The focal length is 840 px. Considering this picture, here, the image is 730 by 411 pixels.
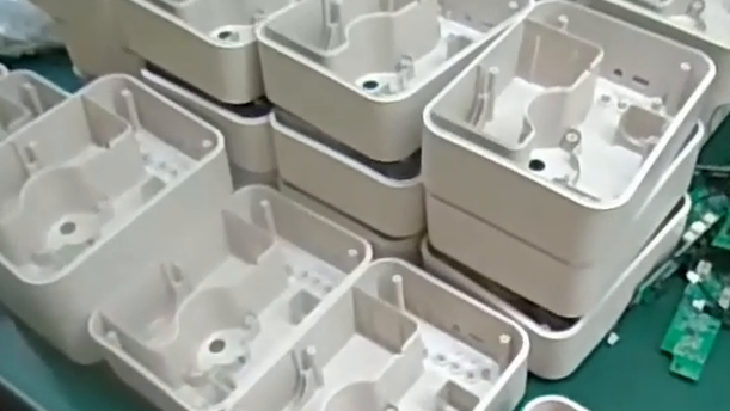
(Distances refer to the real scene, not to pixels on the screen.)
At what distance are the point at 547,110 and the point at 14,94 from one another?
37.5cm

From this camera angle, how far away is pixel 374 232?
1.464 ft

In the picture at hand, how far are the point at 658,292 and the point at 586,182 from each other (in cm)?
10.0

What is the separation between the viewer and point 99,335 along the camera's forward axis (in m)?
0.43

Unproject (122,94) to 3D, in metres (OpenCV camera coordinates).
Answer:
(-0.140, -0.064, 0.496)

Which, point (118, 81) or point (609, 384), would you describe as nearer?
point (609, 384)

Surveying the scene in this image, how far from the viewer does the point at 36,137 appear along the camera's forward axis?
1.546 ft

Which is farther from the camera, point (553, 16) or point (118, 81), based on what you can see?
point (118, 81)

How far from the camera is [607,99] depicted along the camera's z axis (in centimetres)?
42.6

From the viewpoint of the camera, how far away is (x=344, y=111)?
15.94 inches

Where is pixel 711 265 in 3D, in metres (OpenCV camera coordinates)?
(0.188, 0.033, 0.442)

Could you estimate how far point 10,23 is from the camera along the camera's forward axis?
644 mm

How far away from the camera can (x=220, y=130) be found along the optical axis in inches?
18.41

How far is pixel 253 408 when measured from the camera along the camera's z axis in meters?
0.40

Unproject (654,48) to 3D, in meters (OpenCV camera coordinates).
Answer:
(0.146, -0.079, 0.414)

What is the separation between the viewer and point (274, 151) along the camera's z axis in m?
0.47

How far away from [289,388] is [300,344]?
0.02 metres

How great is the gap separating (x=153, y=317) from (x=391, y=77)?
0.18 m

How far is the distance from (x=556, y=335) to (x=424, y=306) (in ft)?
0.26

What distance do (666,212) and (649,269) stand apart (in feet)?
0.10
